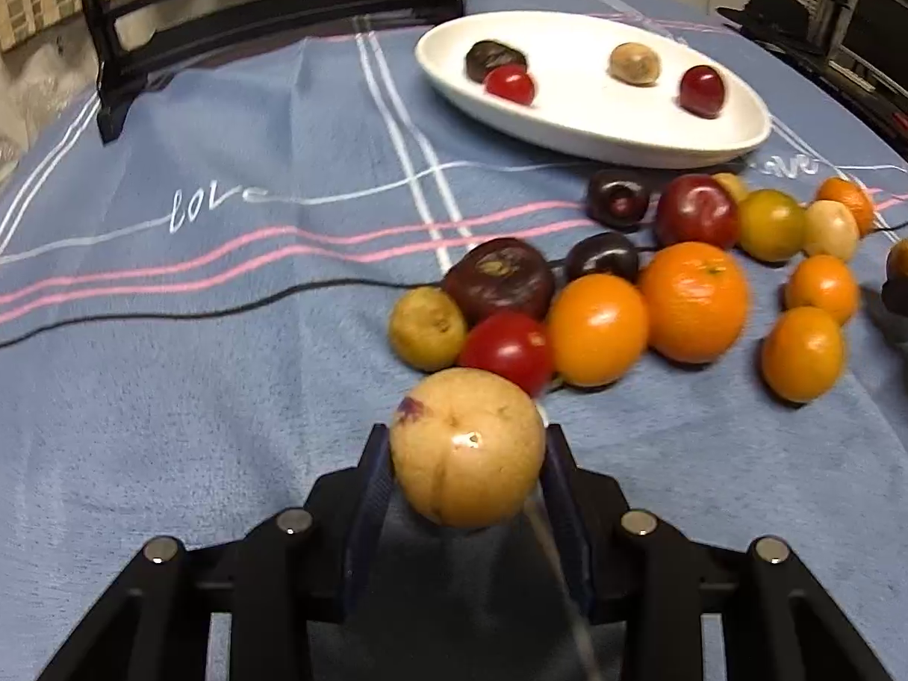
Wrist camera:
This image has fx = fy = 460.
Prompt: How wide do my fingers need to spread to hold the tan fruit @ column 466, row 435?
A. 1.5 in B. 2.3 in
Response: A.

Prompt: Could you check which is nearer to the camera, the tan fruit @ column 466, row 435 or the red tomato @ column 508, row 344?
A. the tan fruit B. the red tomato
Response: A.

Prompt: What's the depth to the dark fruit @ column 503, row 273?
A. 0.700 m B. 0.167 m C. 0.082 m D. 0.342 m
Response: B.

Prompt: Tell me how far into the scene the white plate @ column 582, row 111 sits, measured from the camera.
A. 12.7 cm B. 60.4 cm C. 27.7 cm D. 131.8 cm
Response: C.

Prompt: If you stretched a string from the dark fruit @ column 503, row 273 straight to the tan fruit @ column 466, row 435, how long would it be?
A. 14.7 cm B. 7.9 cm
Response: B.

